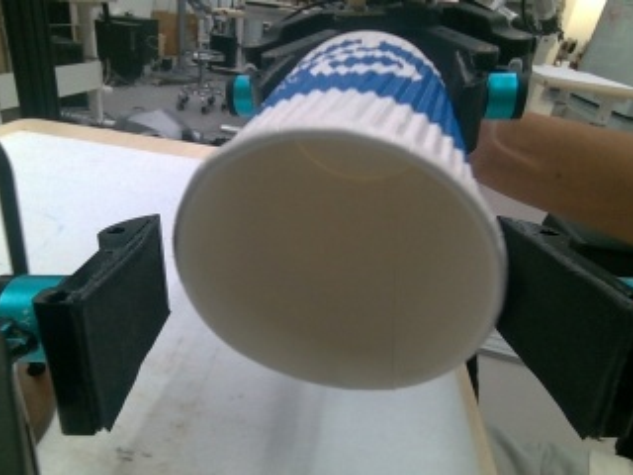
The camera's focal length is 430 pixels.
Euclidean the spot at pixel 256,228–the spot at pixel 266,238 (meters): 0.003
foreground pick, the spot at pixel 628,62 vs the spot at pixel 364,382: spot at pixel 364,382
depth reading for the spot at pixel 244,177 (meters): 0.080
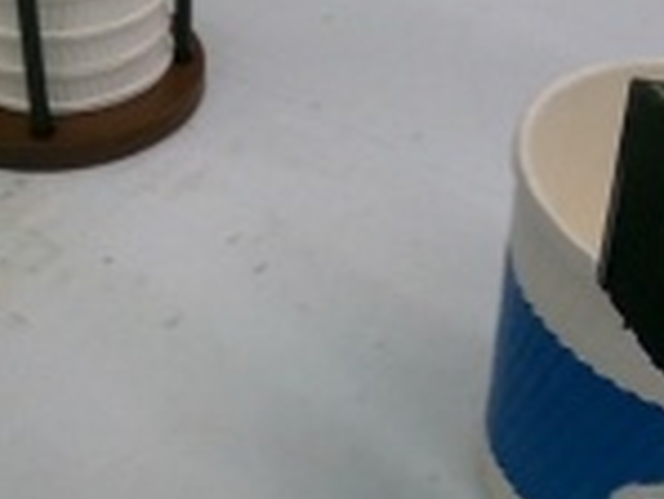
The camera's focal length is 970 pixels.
Euclidean the spot at pixel 256,46–the spot at pixel 309,126 (meters): 0.058
depth reading for the spot at pixel 86,309 (meters): 0.263
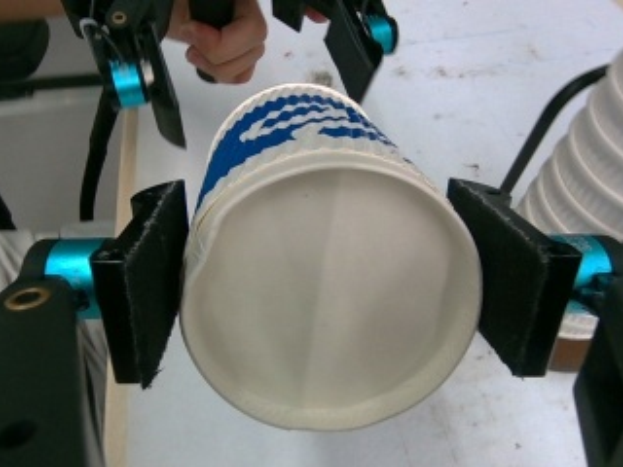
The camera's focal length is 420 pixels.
Euclidean the spot at pixel 277,308–the spot at pixel 320,218 (meters): 0.020
depth reading for the spot at pixel 304,213 (meters): 0.077
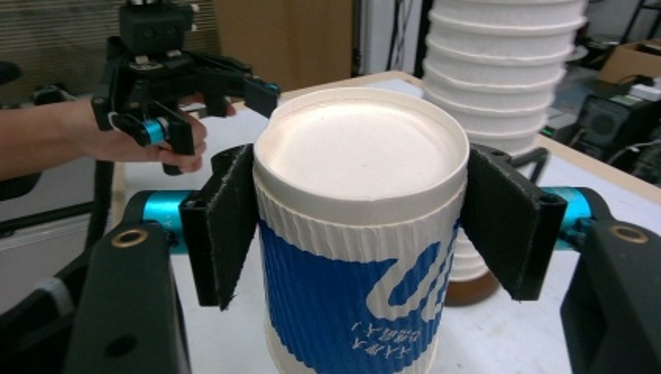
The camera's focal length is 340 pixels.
Euclidean the spot at pixel 80,28–the spot at pixel 496,226 (meters): 2.666
depth reading for the spot at pixel 583,69 (meters): 2.611
